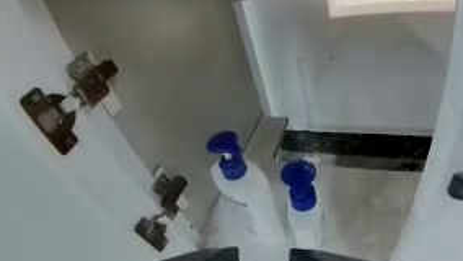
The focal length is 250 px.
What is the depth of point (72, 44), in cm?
18.8
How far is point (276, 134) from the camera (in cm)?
55.8
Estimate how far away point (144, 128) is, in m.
0.285
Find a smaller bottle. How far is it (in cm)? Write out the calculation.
Location: (240, 181)
Edges: (232, 200), (265, 176)
Size in pixels = sqrt((265 - 232)**2 + (200 - 176)**2) = 41 px
Physical size ~ 4.9 cm
Distance from the camera = focal length * physical size / size in pixels = 250 * 4.9 / 41 = 29.9 cm
